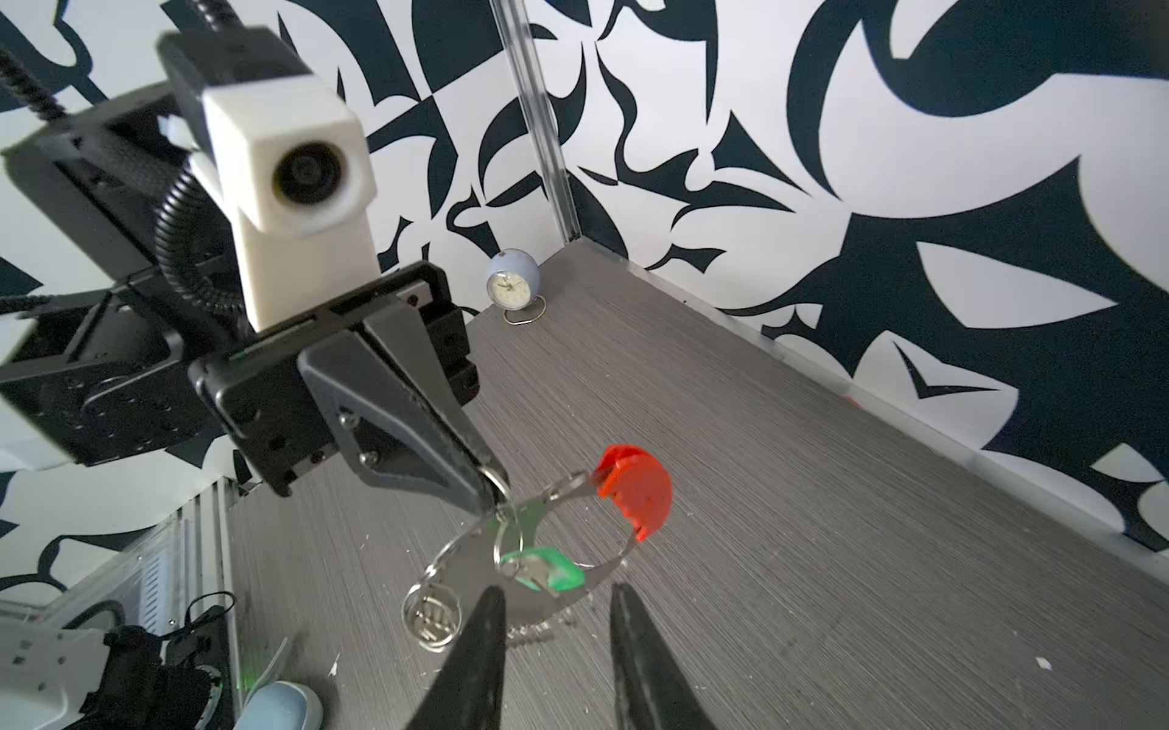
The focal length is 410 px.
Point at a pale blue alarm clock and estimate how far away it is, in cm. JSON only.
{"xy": [513, 269], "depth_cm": 62.2}
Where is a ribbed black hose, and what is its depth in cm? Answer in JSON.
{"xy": [184, 208], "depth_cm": 14.9}
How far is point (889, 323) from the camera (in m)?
0.411
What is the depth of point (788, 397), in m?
0.477
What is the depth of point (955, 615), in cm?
33.2
